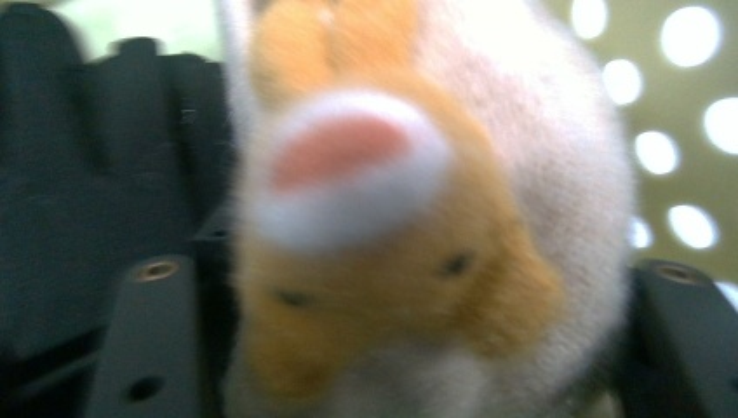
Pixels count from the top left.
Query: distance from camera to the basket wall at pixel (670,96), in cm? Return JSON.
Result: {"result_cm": 6.4}
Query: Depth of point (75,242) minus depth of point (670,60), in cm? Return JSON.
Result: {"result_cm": 3.2}
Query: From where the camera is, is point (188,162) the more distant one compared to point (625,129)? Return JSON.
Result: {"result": true}
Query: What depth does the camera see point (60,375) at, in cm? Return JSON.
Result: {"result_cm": 7.8}
